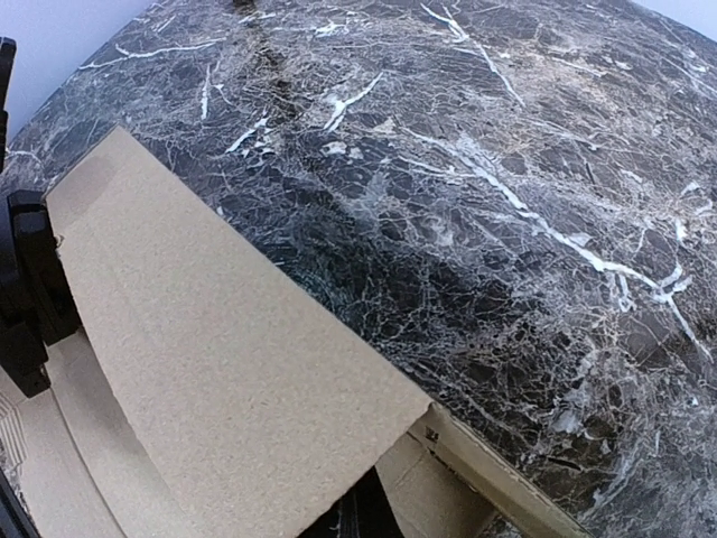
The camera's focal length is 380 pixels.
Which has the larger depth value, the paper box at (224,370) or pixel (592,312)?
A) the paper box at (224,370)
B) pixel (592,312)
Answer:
B
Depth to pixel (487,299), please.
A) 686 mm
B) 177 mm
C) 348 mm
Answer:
B
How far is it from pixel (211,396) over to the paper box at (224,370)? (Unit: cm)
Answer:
0.6 cm
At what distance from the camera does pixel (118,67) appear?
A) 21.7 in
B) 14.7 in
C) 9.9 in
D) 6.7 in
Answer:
B
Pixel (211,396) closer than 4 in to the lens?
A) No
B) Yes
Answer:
B
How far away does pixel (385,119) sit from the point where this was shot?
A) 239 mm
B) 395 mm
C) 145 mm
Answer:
A
